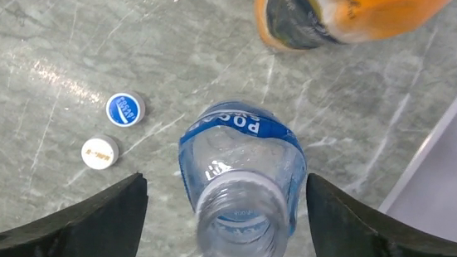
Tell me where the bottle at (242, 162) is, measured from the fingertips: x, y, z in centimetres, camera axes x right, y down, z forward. (0.8, -1.1, -3.0)
